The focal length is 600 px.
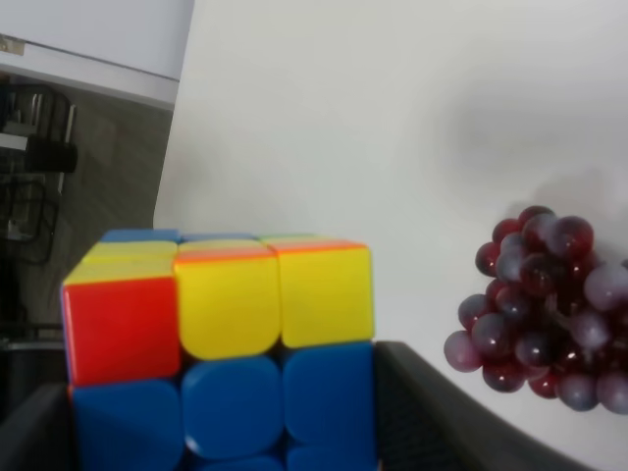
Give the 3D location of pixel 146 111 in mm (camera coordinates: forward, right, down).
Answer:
(2408, -688, -544)

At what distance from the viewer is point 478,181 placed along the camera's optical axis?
1.214ft

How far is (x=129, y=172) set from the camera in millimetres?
2562

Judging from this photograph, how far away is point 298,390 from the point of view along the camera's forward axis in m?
0.105

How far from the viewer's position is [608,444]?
293 mm

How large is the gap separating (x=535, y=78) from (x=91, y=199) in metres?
2.983

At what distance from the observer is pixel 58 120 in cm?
330.8

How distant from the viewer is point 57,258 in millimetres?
3587

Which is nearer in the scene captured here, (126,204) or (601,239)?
(601,239)

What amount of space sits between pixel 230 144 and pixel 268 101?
94mm

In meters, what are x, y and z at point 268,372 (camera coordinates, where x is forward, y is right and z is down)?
(0.103, -0.009, 0.021)

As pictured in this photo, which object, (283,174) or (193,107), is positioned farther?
(193,107)

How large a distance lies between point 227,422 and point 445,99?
33.7cm

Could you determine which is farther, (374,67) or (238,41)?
(238,41)

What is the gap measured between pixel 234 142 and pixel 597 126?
444mm

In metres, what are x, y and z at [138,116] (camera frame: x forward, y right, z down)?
(2.490, -0.744, -0.542)

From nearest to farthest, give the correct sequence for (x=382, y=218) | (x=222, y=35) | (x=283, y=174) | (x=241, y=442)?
(x=241, y=442)
(x=382, y=218)
(x=283, y=174)
(x=222, y=35)

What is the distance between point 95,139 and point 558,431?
305.5 centimetres

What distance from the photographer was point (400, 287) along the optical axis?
0.424 meters

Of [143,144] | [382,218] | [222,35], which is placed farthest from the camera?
[143,144]

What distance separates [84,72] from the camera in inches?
36.43

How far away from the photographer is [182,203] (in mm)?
805
